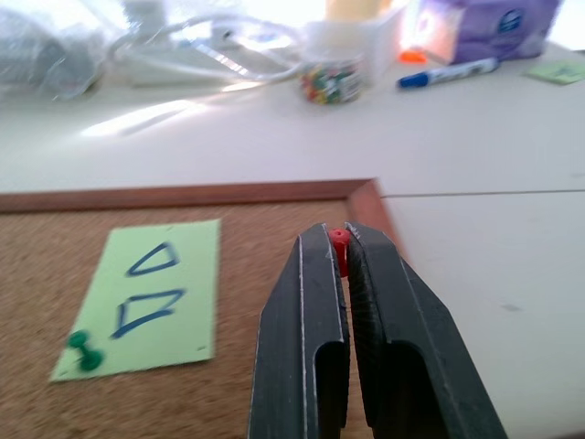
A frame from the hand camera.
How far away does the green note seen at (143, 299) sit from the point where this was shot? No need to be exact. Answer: 0.15 m.
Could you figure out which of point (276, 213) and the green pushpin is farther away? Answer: Point (276, 213).
